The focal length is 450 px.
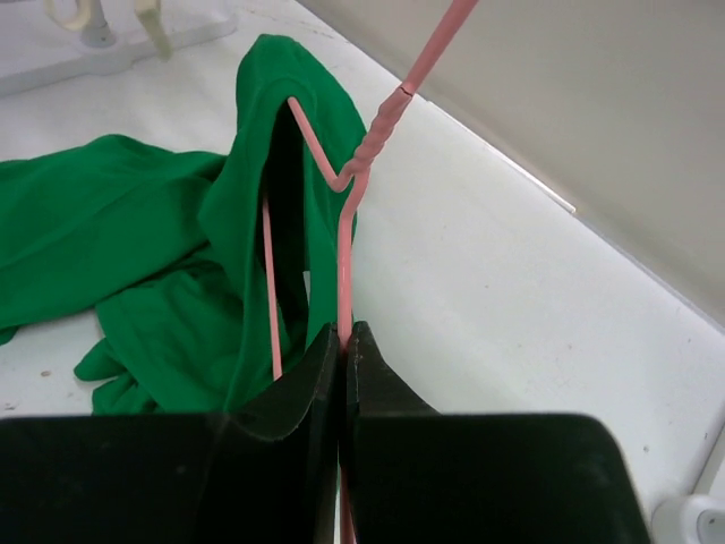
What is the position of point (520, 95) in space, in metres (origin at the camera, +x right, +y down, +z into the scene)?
(0.182, -0.210, 0.521)

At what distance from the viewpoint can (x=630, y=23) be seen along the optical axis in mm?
405

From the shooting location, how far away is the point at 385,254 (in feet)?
1.35

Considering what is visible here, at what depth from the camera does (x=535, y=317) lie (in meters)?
0.40

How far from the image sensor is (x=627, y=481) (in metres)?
0.03

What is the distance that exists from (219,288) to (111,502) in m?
0.32

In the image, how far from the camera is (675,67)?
0.39 m

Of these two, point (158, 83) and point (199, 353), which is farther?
point (158, 83)

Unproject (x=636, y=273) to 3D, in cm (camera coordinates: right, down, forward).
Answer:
(27.6, -0.2, 45.1)

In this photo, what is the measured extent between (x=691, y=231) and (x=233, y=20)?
0.61 metres

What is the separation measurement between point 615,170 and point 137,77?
544 millimetres

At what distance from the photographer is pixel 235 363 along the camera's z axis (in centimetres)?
28.9

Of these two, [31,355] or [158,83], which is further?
[158,83]

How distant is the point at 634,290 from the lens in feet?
1.44

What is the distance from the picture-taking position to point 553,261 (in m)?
0.44

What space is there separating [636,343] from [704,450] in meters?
0.09

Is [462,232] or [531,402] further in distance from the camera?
[462,232]

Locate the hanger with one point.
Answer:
(380, 127)
